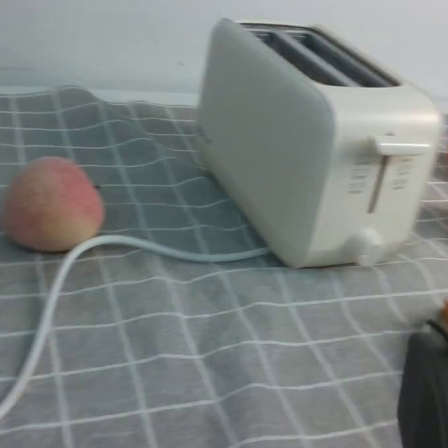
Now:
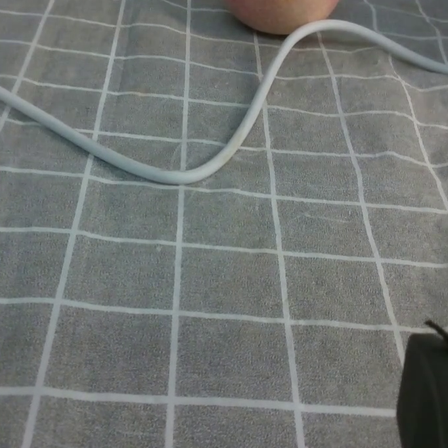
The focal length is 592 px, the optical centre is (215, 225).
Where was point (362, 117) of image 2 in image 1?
[136, 323]
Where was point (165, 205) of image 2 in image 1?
out of view
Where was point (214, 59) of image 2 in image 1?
out of view
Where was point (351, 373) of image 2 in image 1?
out of view
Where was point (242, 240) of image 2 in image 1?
out of view
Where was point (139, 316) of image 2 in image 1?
out of view
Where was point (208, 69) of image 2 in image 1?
out of view
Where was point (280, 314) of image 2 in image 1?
out of view
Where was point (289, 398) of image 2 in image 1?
out of view
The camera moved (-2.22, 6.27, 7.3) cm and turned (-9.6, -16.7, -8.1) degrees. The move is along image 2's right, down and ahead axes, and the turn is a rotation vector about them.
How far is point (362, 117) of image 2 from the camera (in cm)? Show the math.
Same point in image 1: (136, 323)
Lens distortion: small
Without the rotation = (136, 323) rotated by (9.6, 16.7, 8.1) degrees = (304, 223)
Parallax in y = 223 - 117 = 106 px
Pixels from centre = 223 - 225 = -2 px
Depth = (focal length * move down - pixels from centre * move ahead) / parallax = (592 * 6.27 - (-2) * 7.3) / 106 = (3711.84 - (-14.6)) / 106 = 3726.44 / 106 = 35.2 cm
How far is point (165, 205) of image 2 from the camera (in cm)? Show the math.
Same point in image 1: out of view, so can't triangulate
Depth: about 27.4 cm
